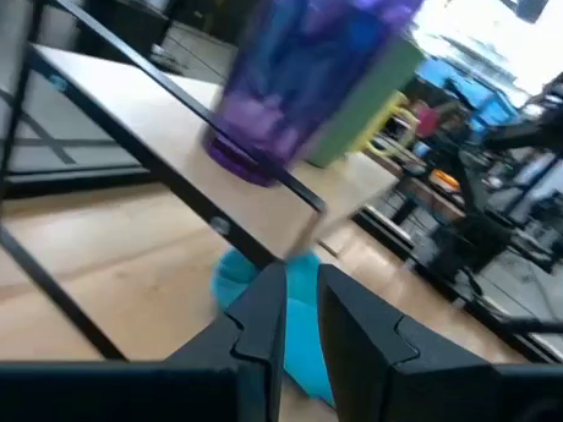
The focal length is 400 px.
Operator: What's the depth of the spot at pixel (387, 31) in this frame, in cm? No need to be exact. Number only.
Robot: 22
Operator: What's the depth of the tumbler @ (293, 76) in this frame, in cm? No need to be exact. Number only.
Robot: 23
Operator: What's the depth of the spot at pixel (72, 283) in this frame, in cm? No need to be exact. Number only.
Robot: 30
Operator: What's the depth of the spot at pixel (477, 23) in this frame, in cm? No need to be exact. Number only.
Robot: 437
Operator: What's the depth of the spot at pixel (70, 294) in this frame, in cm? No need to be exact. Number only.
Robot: 29
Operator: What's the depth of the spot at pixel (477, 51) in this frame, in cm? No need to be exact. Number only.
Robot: 441
